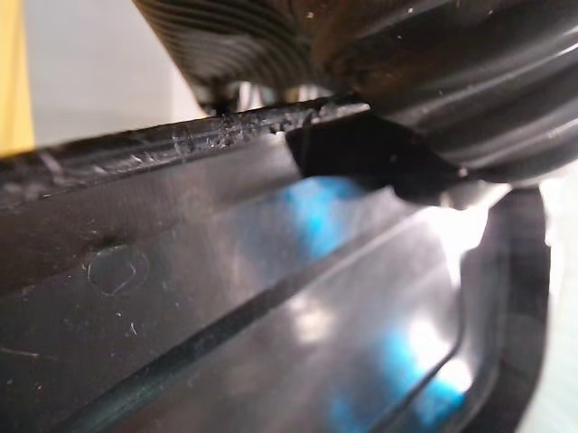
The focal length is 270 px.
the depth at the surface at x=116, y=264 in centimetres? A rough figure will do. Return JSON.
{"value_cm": 6}
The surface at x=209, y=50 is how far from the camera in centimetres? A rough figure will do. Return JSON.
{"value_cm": 6}
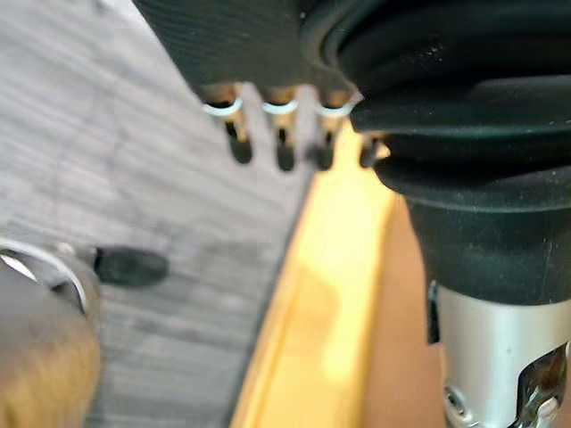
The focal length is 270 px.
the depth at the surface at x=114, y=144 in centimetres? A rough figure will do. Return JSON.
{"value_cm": 48}
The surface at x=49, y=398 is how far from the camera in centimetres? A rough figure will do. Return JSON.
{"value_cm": 12}
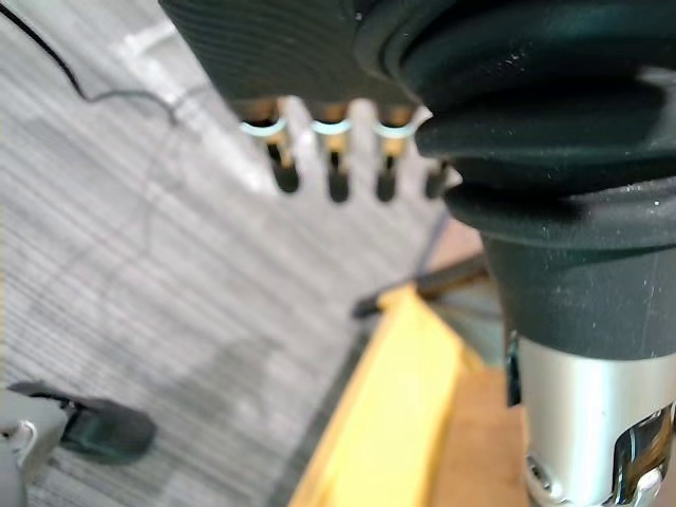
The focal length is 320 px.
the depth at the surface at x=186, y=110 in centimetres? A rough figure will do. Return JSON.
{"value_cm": 62}
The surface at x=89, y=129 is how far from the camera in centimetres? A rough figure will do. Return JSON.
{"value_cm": 52}
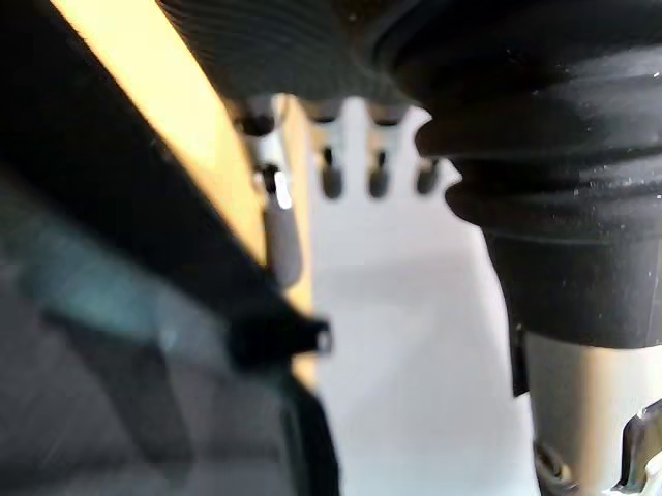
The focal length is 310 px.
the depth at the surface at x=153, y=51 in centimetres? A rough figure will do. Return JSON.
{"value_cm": 12}
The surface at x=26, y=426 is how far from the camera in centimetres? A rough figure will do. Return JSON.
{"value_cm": 7}
